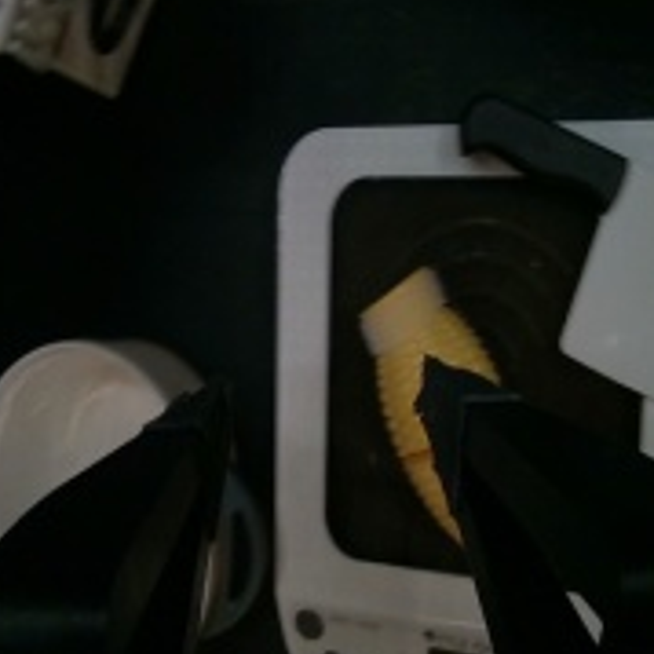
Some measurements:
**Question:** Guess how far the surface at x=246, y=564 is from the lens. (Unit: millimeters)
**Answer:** I'd estimate 222 millimeters.

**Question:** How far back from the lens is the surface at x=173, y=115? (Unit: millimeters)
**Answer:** The surface at x=173, y=115 sits about 259 millimeters away.

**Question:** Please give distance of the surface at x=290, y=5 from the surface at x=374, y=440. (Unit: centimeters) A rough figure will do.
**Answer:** 14 centimeters or so.

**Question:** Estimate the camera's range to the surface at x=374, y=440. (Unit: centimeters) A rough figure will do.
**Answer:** Around 22 centimeters.

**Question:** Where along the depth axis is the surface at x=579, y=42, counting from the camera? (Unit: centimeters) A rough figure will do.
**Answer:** It's 21 centimeters away.

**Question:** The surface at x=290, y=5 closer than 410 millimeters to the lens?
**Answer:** yes

